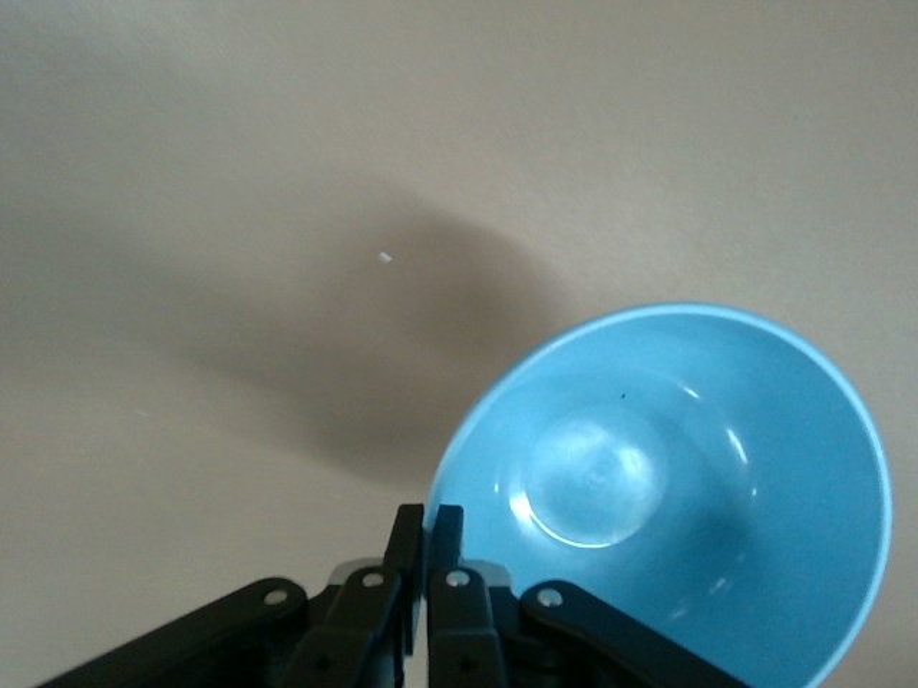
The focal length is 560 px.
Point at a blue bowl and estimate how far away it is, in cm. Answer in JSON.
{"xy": [674, 459], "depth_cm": 19.5}
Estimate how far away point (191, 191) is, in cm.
23.2
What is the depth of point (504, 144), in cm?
24.1
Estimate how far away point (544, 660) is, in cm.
10.6
